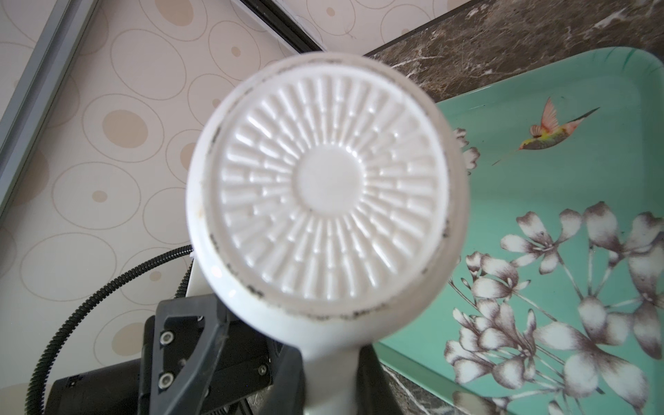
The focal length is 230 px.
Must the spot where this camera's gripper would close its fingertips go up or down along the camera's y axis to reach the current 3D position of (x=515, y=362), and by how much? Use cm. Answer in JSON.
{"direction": "down", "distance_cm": 7.3}

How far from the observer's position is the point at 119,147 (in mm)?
386

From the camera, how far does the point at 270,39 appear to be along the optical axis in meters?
0.527

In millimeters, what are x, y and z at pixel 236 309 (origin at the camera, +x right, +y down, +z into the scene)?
(-26, 27, 64)

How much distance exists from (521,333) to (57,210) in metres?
0.603

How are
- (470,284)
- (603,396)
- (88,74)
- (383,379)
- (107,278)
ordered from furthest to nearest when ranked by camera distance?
(107,278)
(88,74)
(470,284)
(603,396)
(383,379)

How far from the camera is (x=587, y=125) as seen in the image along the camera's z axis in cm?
20.3

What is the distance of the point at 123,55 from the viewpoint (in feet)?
1.244

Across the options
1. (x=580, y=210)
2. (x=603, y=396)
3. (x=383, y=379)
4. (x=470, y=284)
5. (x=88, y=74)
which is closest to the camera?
(x=383, y=379)

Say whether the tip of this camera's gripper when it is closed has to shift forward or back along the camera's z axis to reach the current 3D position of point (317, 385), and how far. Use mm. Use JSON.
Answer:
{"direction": "back", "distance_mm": 24}

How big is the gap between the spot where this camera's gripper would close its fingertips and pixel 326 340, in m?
0.034

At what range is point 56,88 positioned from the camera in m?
0.326

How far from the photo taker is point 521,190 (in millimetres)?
224

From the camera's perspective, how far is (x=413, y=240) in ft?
0.231

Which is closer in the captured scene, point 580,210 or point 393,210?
point 393,210

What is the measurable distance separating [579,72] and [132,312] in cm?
68.8

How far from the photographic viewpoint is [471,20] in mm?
328

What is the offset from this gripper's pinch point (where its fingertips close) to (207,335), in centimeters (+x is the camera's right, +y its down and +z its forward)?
(-6.1, 1.0, 2.1)

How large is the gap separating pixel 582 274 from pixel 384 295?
215mm

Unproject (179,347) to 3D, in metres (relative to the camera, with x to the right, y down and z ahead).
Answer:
(-0.093, 0.081, 0.142)

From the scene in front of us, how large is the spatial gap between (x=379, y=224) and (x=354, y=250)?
0.036 ft

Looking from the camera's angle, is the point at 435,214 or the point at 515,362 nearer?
the point at 435,214

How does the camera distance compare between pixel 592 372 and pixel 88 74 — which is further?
pixel 88 74

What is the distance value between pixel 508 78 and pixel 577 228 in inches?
6.17

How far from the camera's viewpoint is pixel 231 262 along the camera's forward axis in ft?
0.210

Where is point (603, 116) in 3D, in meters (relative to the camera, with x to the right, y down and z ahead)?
(0.231, -0.070, 0.197)

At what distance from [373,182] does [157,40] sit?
1.727ft
